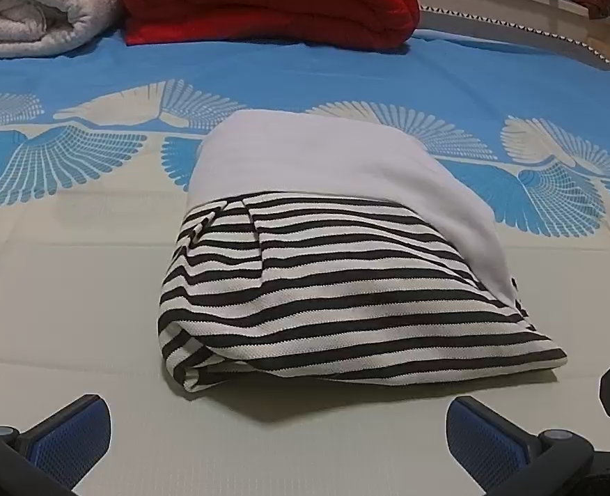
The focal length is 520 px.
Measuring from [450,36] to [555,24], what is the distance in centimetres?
60.2

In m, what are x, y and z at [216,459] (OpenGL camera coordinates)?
(-0.050, -0.122, -0.280)

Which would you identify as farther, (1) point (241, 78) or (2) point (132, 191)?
(1) point (241, 78)

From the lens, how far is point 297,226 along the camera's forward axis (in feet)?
1.13

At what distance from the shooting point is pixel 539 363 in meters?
0.35

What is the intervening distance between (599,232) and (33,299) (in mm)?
580

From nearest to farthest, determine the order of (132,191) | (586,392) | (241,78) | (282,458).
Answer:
(282,458) → (586,392) → (132,191) → (241,78)

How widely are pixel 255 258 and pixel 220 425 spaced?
105 mm

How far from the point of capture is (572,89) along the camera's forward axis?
98.0 cm

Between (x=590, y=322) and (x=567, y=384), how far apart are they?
0.09 m

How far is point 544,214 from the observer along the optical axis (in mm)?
549

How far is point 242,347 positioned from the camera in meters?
0.28

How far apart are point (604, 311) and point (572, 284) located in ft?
0.14

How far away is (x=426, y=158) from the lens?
0.46 meters

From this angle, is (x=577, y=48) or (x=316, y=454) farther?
(x=577, y=48)

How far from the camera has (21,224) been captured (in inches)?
16.80

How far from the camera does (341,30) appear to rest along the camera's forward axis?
93.9 centimetres

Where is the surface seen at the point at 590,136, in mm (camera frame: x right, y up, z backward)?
(486, 193, -774)

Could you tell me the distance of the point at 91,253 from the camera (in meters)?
0.41

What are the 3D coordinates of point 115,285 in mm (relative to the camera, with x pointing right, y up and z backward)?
(-146, -28, -381)

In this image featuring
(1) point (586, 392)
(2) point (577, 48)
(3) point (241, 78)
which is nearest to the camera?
(1) point (586, 392)

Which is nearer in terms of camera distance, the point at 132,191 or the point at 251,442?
the point at 251,442

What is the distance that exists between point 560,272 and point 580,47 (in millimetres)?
1324
